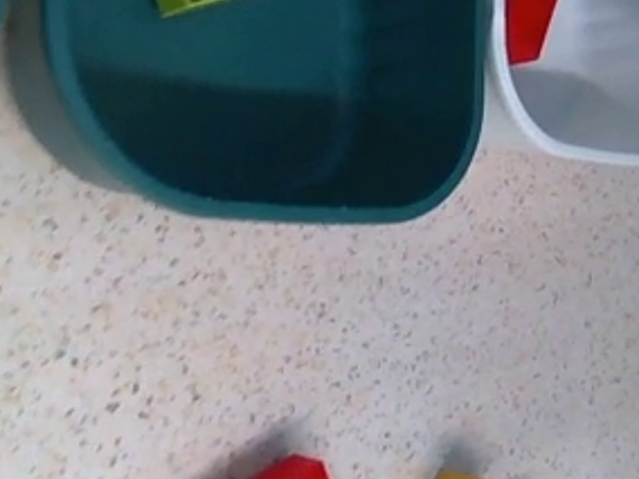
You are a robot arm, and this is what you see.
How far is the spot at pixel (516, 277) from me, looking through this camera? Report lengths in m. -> roughly 0.440 m
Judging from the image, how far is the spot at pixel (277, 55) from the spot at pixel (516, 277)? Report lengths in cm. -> roughly 17.5 cm
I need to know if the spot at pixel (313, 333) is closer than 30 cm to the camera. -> no
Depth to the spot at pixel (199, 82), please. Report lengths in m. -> roughly 0.326 m
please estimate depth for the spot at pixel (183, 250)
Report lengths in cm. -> roughly 32.5 cm
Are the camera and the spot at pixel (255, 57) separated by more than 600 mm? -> no
